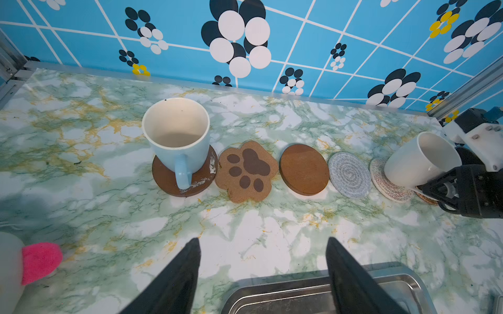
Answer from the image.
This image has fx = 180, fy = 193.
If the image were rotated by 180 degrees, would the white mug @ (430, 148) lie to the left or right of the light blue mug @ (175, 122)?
Left
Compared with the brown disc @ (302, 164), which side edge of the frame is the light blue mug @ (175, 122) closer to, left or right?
Left
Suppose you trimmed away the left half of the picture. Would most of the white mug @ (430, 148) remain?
Yes
